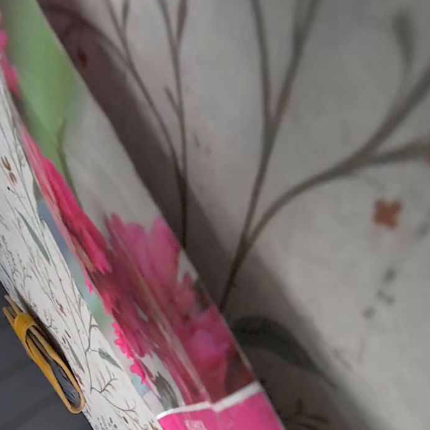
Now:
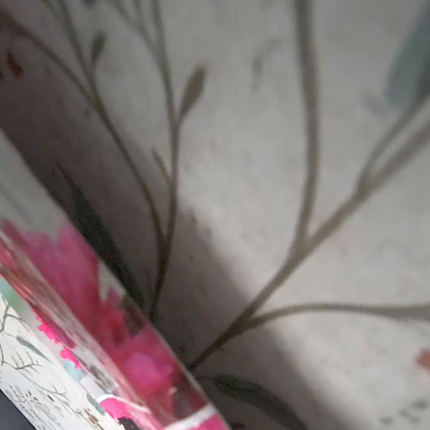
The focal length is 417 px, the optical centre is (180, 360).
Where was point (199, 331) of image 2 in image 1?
[217, 271]
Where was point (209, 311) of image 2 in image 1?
[221, 243]
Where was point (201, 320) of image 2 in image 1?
[217, 257]
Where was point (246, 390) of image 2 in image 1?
[259, 330]
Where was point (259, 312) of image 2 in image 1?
[253, 224]
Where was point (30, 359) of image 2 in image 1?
[109, 374]
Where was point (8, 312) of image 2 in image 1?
[91, 323]
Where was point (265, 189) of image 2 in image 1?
[236, 83]
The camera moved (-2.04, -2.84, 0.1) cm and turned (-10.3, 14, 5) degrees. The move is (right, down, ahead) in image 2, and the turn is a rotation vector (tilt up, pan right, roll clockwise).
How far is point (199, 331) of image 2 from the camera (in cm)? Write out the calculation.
Match in image 1: (217, 271)
Lens distortion: small, but non-square pixels can throw off triangulation
Depth ~ 8.5 cm
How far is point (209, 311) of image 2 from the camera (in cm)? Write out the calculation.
Match in image 1: (221, 243)
Lens distortion: small, but non-square pixels can throw off triangulation
Depth ~ 7.8 cm
